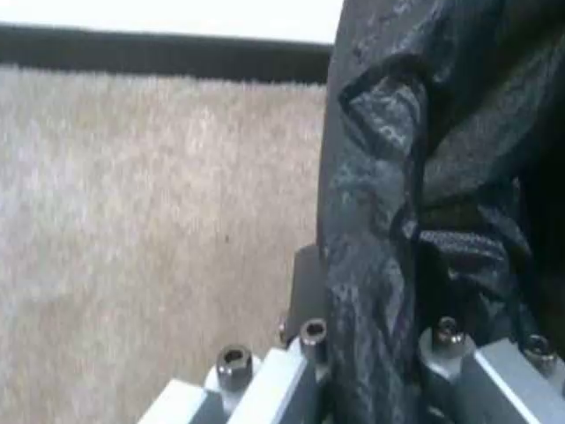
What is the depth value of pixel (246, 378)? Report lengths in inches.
About 3.9 in from the camera.
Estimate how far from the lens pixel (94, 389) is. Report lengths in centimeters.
The depth is 44.6 cm.
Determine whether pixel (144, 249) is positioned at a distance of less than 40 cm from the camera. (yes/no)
no
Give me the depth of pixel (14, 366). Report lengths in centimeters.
It's 45.1 cm away.
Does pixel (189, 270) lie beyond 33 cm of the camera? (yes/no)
yes
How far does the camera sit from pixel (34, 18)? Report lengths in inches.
Approximately 21.7 in.
